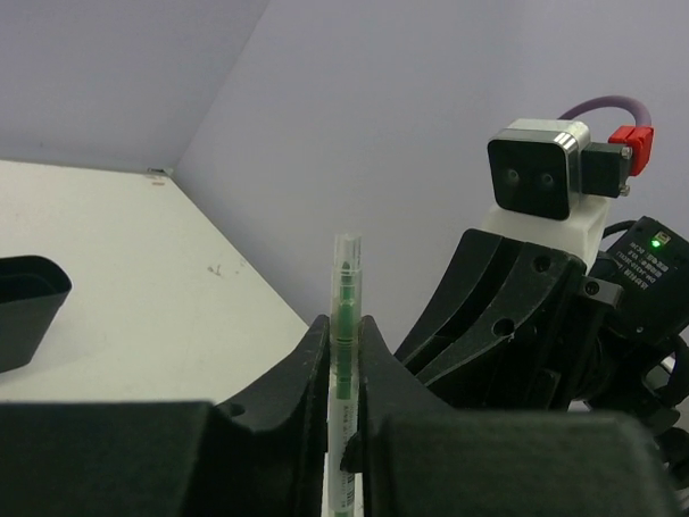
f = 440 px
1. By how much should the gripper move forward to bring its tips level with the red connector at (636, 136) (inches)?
3.8
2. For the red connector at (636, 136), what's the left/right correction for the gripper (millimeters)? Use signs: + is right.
130
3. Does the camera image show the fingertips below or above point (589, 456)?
above
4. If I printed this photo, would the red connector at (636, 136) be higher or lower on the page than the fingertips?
higher
